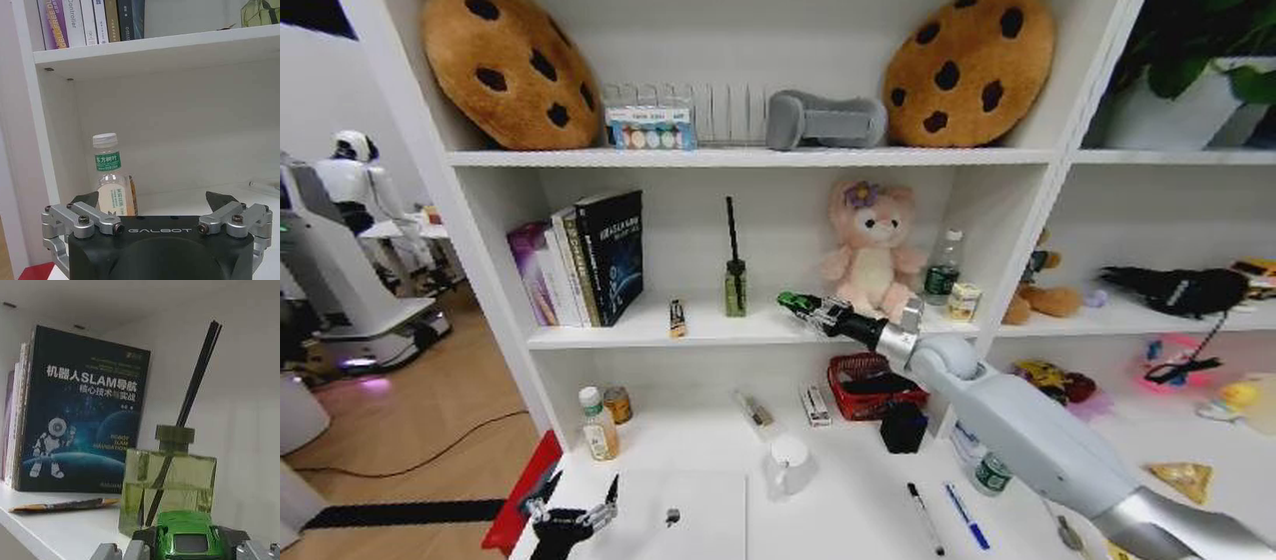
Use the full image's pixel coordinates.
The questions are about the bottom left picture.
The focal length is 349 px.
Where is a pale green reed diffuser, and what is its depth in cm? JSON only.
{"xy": [168, 477], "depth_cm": 34.8}
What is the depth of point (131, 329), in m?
0.668
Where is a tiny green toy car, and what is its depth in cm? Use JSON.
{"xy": [190, 540], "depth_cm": 19.3}
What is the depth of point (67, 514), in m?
0.422
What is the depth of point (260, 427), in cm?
42.5
